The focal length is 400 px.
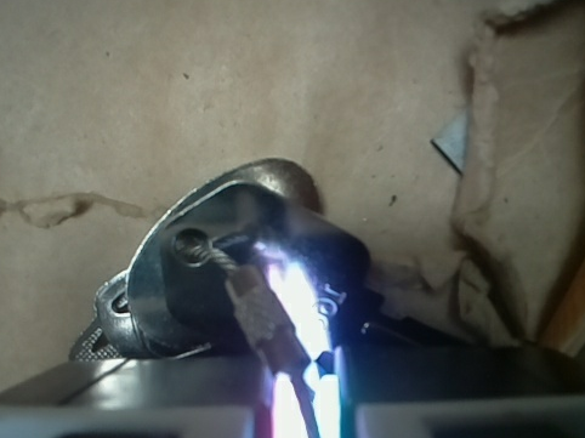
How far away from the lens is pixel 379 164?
6.3 cm

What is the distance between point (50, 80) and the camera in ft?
0.21

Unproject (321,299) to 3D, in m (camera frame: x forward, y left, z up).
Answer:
(0.065, -0.005, -0.013)

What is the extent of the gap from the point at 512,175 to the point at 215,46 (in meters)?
0.05

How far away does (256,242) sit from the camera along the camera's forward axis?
0.07 metres

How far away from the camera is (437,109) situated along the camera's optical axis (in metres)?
0.06

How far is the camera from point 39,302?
0.07 metres

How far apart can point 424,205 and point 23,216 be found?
65mm

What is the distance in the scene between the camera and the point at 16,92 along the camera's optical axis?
6.5cm

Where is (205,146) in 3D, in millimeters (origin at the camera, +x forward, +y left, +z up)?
(64, 14, 12)

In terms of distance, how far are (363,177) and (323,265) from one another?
15 millimetres

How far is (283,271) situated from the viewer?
64mm

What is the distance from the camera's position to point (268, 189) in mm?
67

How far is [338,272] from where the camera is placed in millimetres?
65

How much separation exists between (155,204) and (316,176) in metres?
0.03

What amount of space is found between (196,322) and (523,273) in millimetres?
52

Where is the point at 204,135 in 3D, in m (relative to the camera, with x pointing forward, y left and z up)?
(0.064, 0.014, 0.013)
